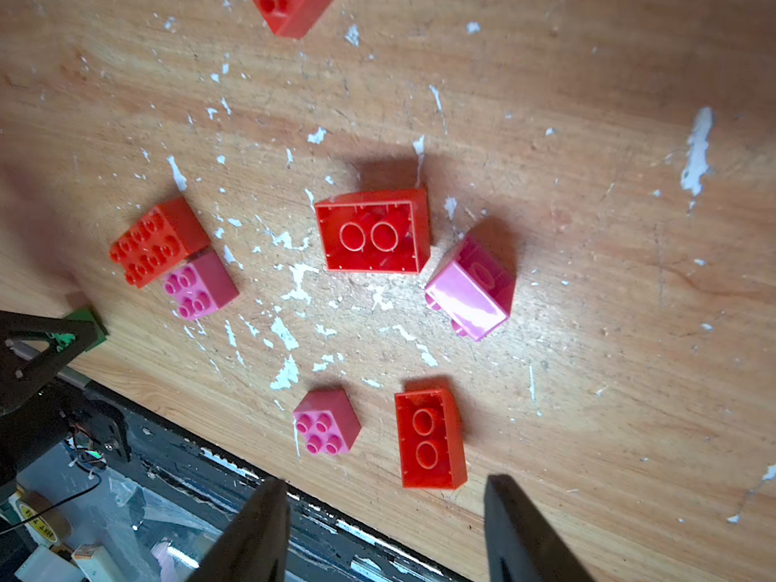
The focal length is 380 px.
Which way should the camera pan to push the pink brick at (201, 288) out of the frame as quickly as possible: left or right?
right
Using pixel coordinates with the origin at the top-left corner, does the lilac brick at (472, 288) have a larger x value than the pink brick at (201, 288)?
yes
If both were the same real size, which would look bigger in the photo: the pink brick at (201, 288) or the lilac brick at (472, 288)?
the lilac brick
